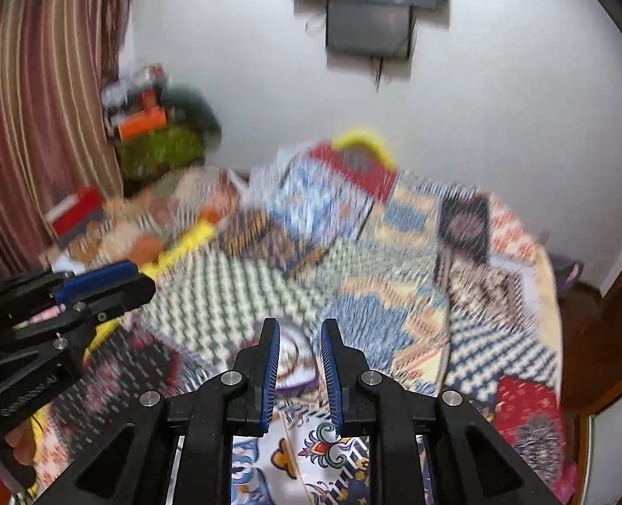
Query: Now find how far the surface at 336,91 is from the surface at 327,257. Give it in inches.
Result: 42.0
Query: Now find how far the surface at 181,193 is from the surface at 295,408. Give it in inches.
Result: 37.7
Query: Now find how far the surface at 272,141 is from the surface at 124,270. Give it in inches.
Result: 58.4
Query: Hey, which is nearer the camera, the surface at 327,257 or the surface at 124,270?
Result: surface at 124,270
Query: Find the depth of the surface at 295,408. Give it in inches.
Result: 9.5
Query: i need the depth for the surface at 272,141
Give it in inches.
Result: 57.3
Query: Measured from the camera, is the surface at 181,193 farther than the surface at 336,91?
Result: No.
